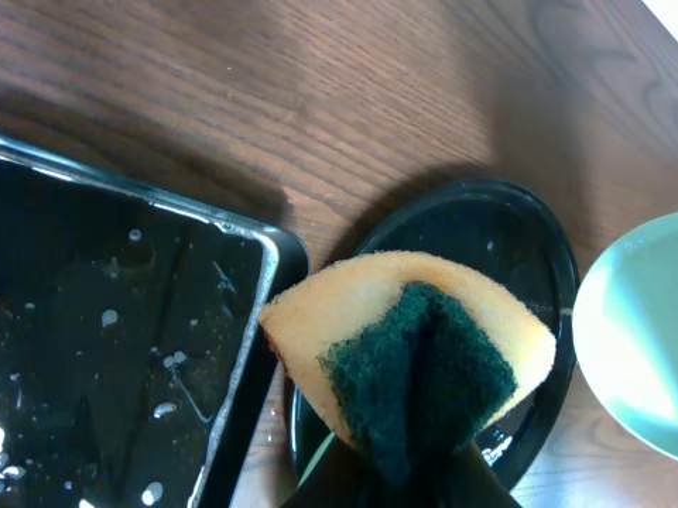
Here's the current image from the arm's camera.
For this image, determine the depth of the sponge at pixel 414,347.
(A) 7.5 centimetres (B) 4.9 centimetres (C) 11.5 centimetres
A
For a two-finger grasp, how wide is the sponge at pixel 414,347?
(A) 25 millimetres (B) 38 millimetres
B
